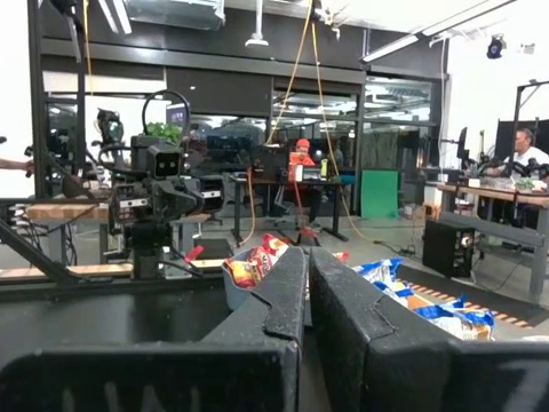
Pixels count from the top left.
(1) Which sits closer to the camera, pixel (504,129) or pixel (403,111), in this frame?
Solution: Pixel (504,129).
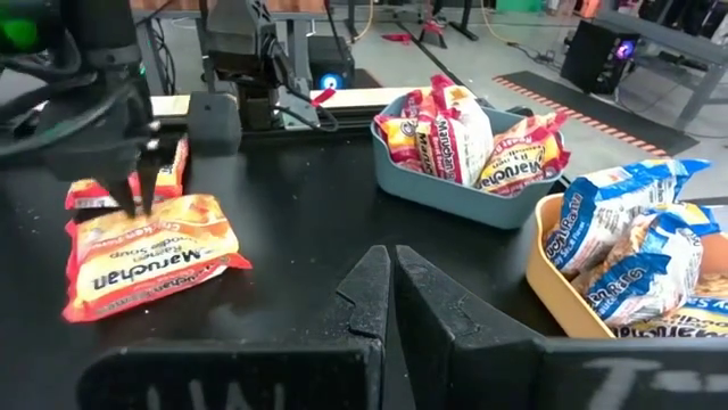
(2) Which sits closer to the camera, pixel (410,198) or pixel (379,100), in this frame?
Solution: Pixel (410,198).
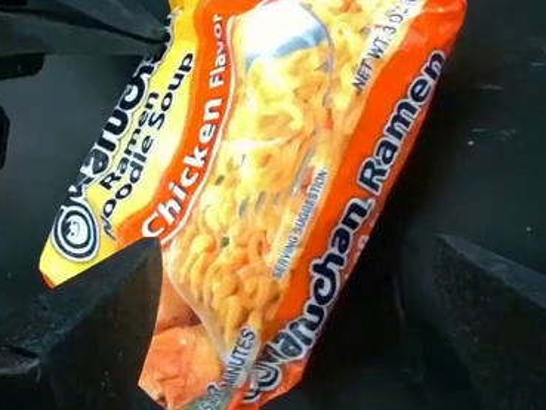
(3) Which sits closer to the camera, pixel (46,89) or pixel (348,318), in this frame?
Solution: Pixel (348,318).
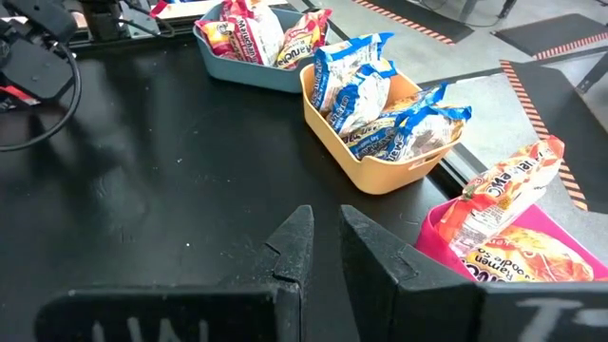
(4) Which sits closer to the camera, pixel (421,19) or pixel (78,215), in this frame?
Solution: Pixel (78,215).
